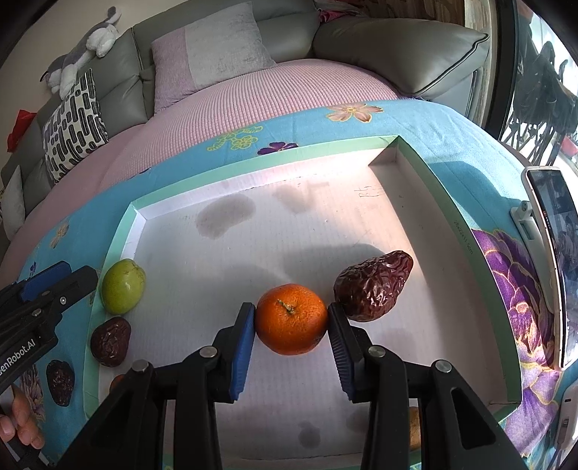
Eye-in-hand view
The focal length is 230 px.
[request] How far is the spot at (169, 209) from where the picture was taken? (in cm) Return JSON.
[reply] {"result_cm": 22.6}
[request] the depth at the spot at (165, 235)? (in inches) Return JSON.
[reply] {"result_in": 8.2}
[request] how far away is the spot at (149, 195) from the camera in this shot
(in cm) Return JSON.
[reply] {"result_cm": 21.1}
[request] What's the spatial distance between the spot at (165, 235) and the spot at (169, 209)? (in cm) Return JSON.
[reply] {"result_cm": 3.4}
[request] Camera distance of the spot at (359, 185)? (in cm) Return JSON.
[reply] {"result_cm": 19.4}
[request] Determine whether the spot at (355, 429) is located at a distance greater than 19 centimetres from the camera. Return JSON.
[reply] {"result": false}
